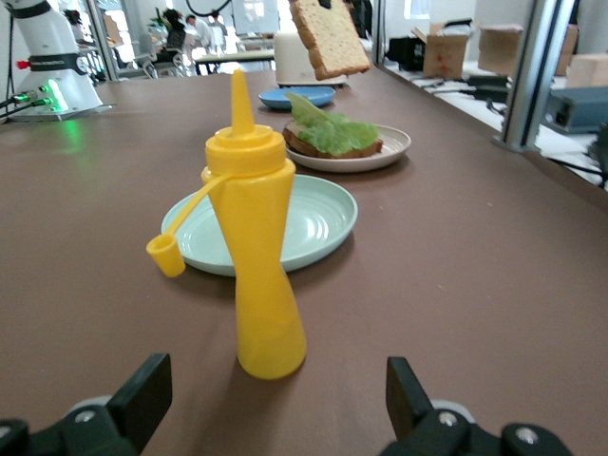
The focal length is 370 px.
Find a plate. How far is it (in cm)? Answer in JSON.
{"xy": [321, 216], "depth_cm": 40.3}
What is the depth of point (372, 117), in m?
0.804
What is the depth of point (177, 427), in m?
0.207
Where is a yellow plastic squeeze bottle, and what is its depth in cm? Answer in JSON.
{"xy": [245, 151], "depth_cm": 16.6}
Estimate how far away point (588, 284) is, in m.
0.294
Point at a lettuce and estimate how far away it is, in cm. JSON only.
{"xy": [330, 132], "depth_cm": 54.3}
